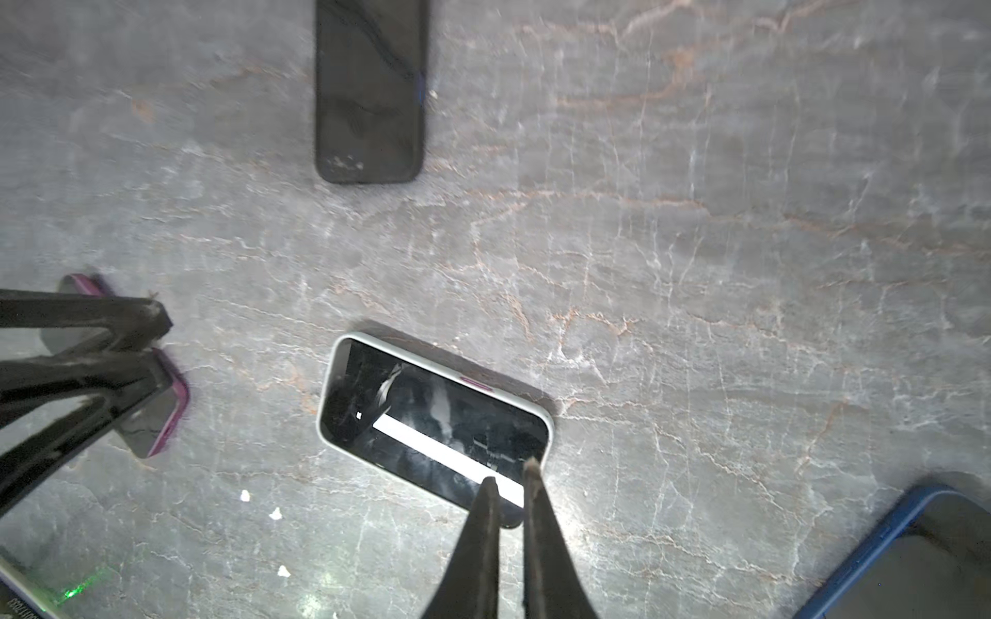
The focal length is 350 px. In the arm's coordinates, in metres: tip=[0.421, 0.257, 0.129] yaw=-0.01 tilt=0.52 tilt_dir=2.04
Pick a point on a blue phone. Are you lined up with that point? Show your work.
Blue phone: pixel (916, 570)
Spot straight below the gripper: (554, 386)
Error right in the picture ≈ 0.171 m
Error up in the picture ≈ -0.071 m
Picture right, in the arm's axes = (cos(yaw), sin(yaw)) = (cos(-0.01), sin(-0.01)) = (1.000, -0.010)
Picture up, in the arm's axes = (-sin(yaw), cos(yaw)) = (0.010, 1.000)
Move = error right * picture right + error up * picture up = 0.171 * (1.000, -0.010) + (-0.071) * (0.010, 1.000) = (0.170, -0.073) m
New position = tip + move = (0.421, 0.257) + (0.170, -0.073) = (0.591, 0.184) m
Distance to move = sqrt(0.170^2 + (-0.073)^2) = 0.185 m
Lined up (within 0.02 m)? 0.185 >= 0.02, so no
